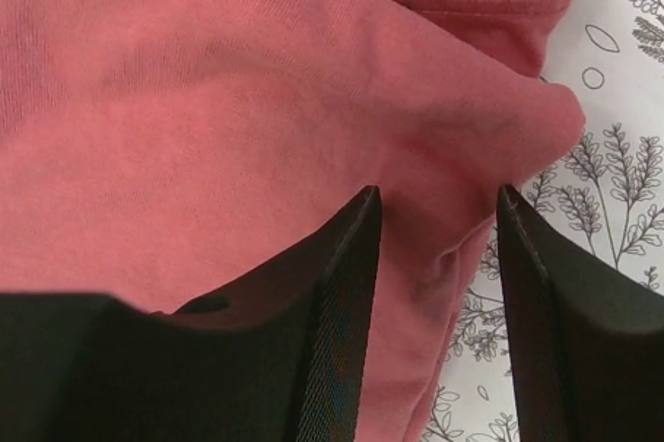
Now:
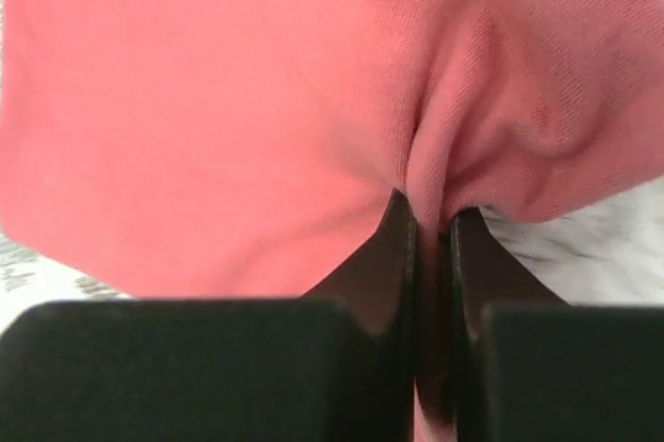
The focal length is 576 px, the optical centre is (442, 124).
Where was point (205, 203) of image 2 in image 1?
hidden
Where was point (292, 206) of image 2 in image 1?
hidden
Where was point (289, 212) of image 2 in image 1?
hidden
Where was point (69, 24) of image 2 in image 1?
out of view
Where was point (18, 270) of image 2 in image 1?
out of view
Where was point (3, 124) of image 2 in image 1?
out of view
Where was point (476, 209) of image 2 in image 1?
on the gripper
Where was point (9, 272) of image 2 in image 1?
out of view
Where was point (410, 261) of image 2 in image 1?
on the gripper
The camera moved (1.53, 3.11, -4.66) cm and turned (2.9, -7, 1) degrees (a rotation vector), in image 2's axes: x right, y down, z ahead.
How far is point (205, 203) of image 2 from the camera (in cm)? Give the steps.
Same point in image 1: hidden, so can't triangulate
Depth by eye ≈ 20.6 cm
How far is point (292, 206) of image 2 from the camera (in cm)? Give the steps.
Same point in image 1: hidden, so can't triangulate
Depth by eye ≈ 18.0 cm
